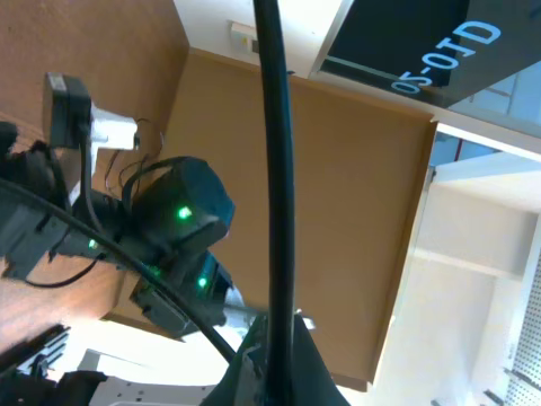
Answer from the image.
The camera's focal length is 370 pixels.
Operator: depth from camera for point x=508, y=386
In centimetres, please.
Robot: 211.9 cm.
Operator: Any idea how far point x=508, y=386 is from point x=280, y=387 in centimetres?
Robot: 272.8 cm.
Operator: camera-to-point x=417, y=191 minus camera-to-point x=280, y=387 in centimetres?
Robot: 104.6 cm.
Operator: How far is point x=141, y=248 from where the picture was taken in centimetres?
Robot: 32.6 cm.
Operator: Of point x=362, y=346 and point x=498, y=262, which lies nearer to the camera?
Robot: Point x=362, y=346.
Operator: Tell me the distance between the camera and point x=436, y=352. In centimetres, please.
Robot: 240.4 cm.
